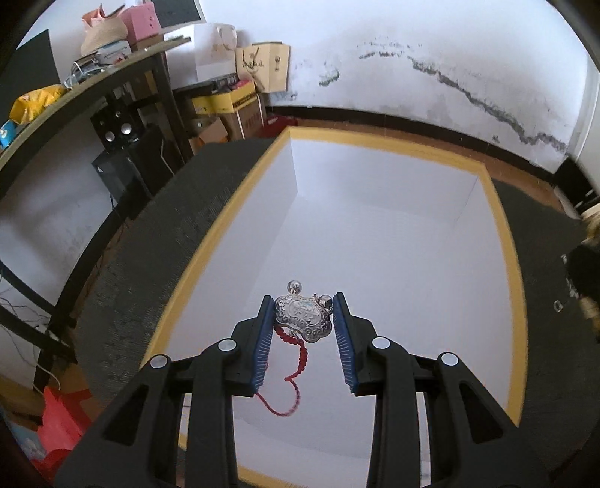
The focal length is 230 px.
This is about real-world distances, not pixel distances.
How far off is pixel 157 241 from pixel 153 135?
2.323ft

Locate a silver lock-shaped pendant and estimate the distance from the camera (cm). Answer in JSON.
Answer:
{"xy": [303, 317], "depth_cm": 11.1}

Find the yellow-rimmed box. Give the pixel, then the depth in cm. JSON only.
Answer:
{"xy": [375, 150], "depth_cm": 23.5}

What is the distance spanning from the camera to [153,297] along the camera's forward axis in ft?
0.816

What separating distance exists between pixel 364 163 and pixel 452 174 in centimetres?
10.8

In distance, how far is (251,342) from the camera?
0.081 meters

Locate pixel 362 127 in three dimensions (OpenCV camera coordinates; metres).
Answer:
(0.411, -0.770, 1.353)

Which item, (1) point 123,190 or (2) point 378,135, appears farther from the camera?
(2) point 378,135

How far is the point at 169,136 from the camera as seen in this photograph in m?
0.808

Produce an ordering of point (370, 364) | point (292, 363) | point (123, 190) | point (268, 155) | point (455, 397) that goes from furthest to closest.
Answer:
point (123, 190) → point (268, 155) → point (292, 363) → point (370, 364) → point (455, 397)

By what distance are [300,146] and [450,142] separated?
1515 mm

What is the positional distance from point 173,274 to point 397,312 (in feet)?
0.902

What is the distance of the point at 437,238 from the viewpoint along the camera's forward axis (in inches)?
10.35

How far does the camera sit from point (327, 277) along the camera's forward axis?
247 millimetres

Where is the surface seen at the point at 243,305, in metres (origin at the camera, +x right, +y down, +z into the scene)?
(-0.060, 0.065, 0.232)

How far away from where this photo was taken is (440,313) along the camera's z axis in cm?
20.8

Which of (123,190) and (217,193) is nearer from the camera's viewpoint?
(217,193)

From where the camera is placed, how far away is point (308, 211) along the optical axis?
30.6cm

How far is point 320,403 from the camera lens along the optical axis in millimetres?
171
